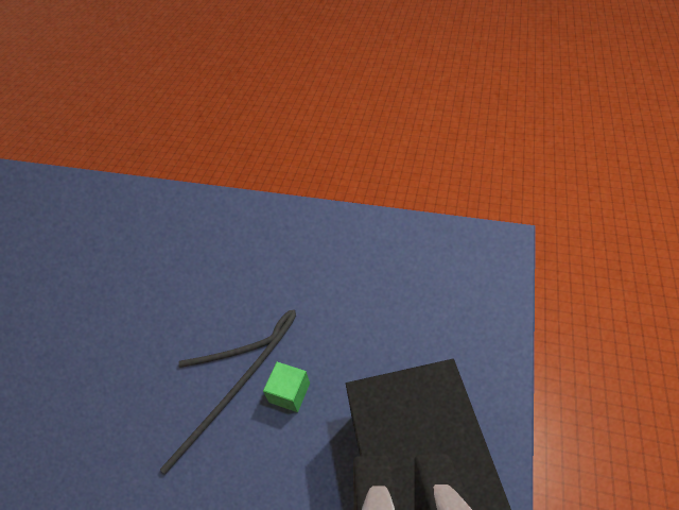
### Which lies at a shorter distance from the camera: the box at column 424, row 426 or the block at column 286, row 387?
the box

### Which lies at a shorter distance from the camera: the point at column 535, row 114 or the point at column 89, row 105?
the point at column 535, row 114

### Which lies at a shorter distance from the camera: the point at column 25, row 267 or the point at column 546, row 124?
the point at column 25, row 267

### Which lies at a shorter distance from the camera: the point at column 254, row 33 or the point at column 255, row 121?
the point at column 255, row 121

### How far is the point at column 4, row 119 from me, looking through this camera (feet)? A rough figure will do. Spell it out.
six feet

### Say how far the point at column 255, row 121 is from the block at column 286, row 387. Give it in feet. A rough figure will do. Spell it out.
five feet

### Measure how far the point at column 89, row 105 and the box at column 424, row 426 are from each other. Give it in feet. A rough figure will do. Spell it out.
seven feet

